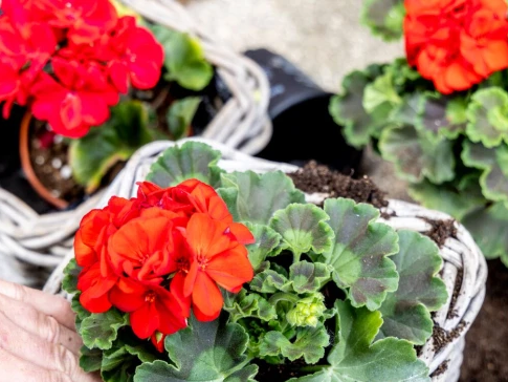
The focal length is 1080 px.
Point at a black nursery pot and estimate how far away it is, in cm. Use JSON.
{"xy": [302, 118], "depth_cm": 77.4}
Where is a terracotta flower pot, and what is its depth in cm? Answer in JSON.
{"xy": [30, 168], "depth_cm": 77.3}
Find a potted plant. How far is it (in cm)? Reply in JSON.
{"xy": [254, 343], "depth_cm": 52.0}
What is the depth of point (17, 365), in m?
0.529
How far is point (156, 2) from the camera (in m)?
0.736
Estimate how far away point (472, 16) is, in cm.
60.5
